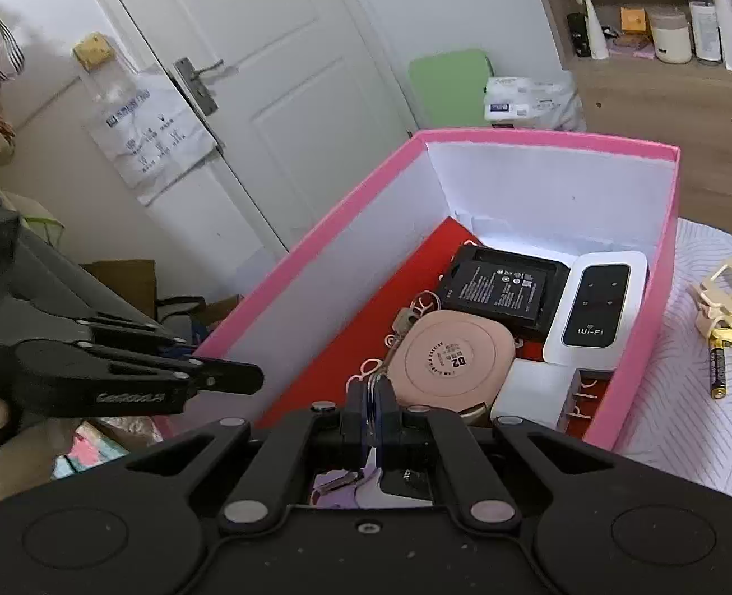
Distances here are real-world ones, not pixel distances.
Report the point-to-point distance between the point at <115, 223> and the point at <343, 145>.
86.0 cm
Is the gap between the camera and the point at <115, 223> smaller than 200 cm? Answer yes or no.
yes
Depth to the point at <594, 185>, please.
23.5 cm
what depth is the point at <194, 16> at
97.2 cm
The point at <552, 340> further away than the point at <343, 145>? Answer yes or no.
no
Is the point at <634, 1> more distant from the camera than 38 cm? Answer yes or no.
yes
